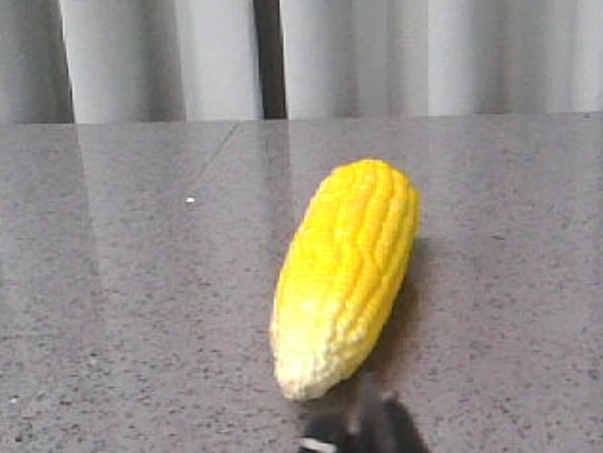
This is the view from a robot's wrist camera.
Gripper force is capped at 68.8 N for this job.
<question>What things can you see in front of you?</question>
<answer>I can see a yellow ear of corn, a speckled grey surface, pale vertical folds or panels behind it, and a blurry dark shape at the bottom edge.</answer>
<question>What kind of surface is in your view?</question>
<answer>It is a smooth grey surface with dark speckles.</answer>
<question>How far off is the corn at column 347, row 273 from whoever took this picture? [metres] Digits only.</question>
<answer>0.348</answer>
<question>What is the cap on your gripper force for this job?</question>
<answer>68.8 N</answer>
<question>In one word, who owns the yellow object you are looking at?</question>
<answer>Unknown</answer>
